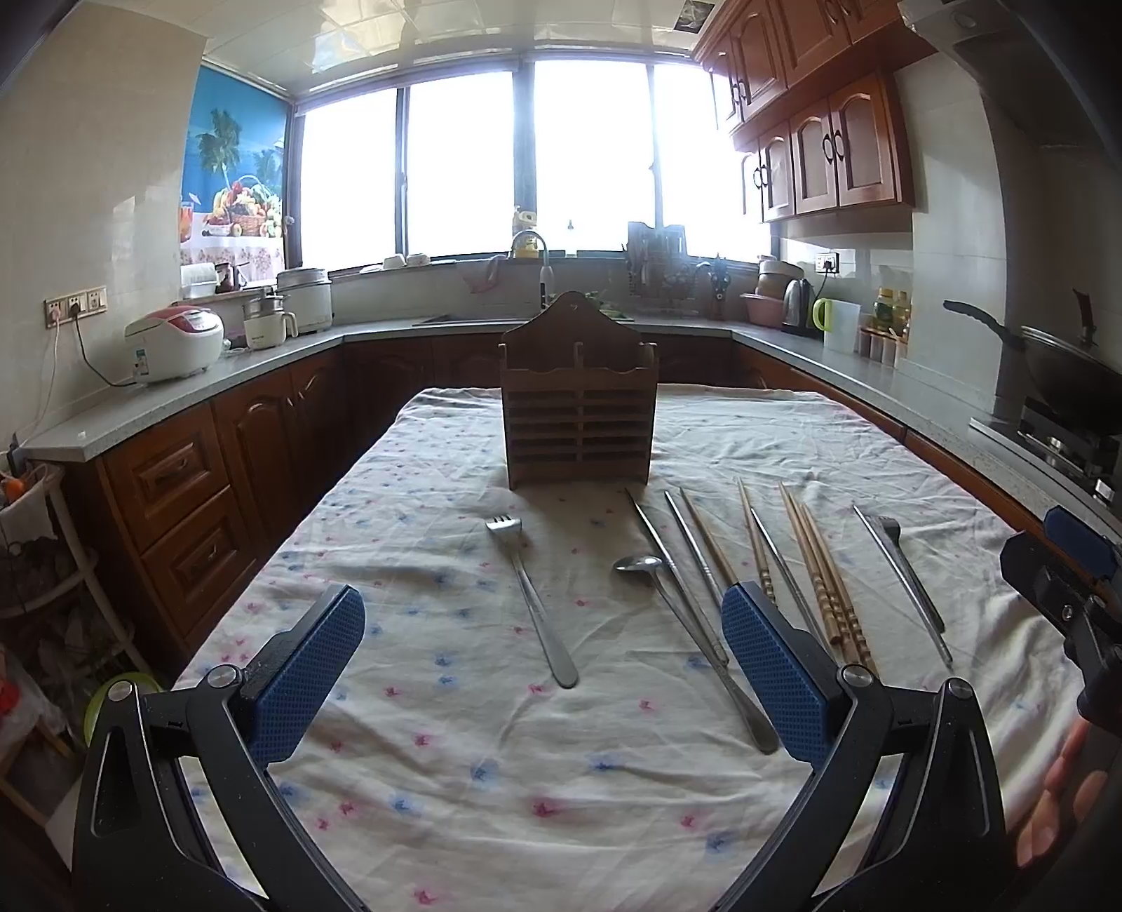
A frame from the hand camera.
Prompt: which of the metal fork at [504, 527] and the metal spoon at [765, 739] does the camera see from farther away
Options: the metal spoon | the metal fork
Response: the metal fork

Prompt: which of the slim metal utensil handle at [691, 606] and the slatted wooden utensil holder at [578, 374] does the camera see from farther away
Options: the slim metal utensil handle | the slatted wooden utensil holder
Response: the slatted wooden utensil holder

Prompt: What's the slatted wooden utensil holder at [578, 374]'s width?
Options: 0.248 metres | 0.428 metres | 0.143 metres
Response: 0.143 metres

